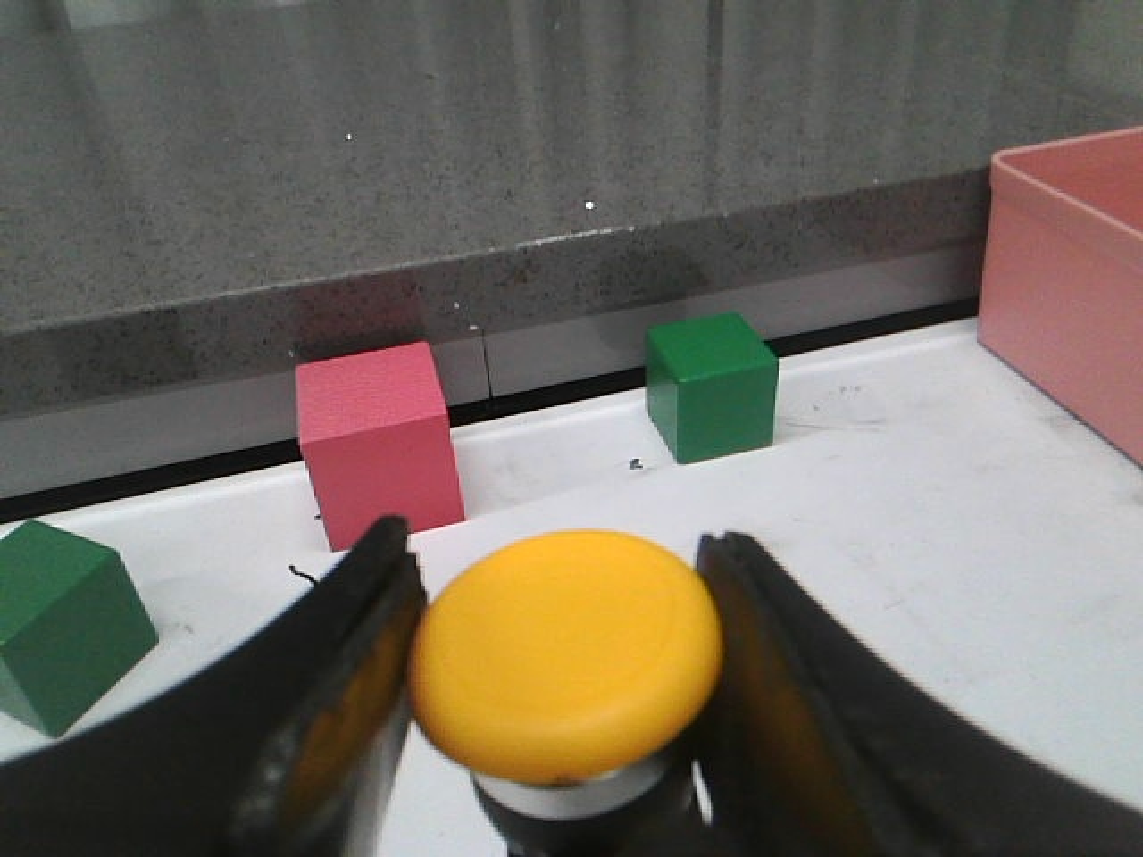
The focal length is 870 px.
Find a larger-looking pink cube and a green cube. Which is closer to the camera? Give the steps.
Larger-looking pink cube: pixel (375, 441), depth ~ 35.3 cm
Green cube: pixel (77, 629), depth ~ 30.7 cm
Depths: 30.7 < 35.3
Closer to the camera: green cube
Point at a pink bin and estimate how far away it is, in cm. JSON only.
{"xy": [1061, 299], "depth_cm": 40.8}
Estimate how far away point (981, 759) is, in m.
0.069
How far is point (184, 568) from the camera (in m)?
0.374
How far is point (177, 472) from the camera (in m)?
0.427
